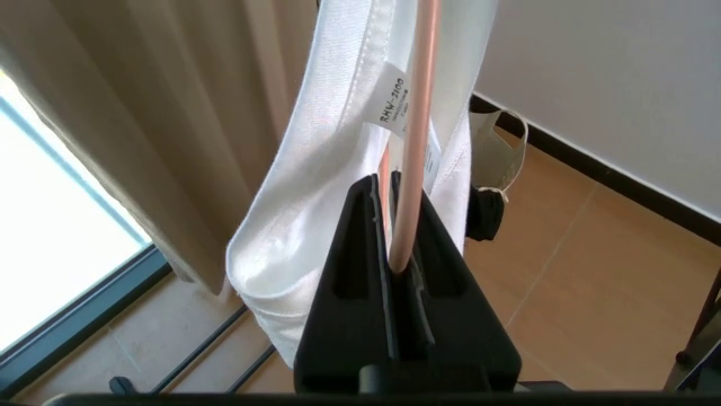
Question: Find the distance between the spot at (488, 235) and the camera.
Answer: Somewhere near 107.2 centimetres.

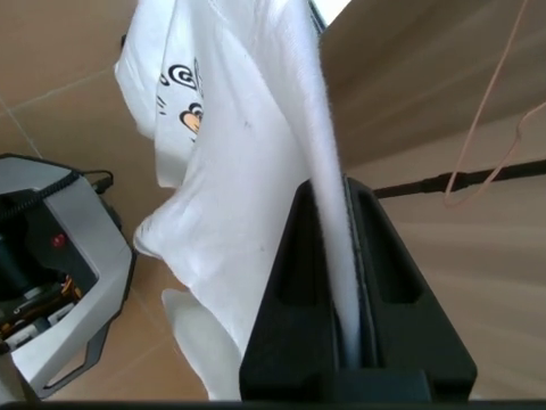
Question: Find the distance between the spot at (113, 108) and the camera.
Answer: Somewhere near 125.5 centimetres.

